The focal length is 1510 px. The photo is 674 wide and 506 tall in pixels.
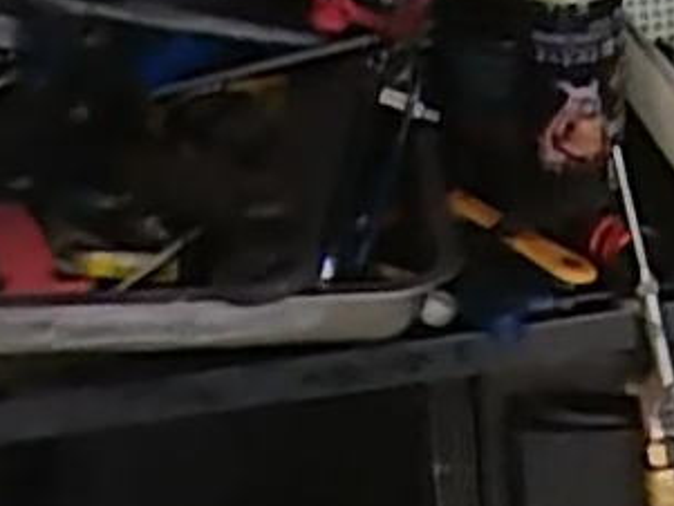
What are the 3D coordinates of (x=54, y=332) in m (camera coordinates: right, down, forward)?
(-0.127, 0.036, 0.716)

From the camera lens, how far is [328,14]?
899mm

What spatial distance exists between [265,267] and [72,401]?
0.15 metres

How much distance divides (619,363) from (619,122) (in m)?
0.14

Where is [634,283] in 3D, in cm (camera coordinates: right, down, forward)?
(15.9, 1.6, 79.8)

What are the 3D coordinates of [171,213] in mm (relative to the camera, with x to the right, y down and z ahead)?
(-79, -19, 748)

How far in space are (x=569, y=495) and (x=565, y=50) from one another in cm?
25.5

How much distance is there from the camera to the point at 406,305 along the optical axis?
70.3 centimetres

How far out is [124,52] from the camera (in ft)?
2.99

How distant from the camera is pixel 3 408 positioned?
2.617ft

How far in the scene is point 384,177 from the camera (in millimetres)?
844

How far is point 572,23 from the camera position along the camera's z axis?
0.84 m

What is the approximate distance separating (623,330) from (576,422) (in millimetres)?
65

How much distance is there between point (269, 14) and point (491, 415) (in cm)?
27.6

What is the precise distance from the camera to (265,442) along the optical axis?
1300mm

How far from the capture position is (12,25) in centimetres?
79.0

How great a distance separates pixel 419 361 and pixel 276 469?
55.6 cm

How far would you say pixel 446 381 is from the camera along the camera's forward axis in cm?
82.1
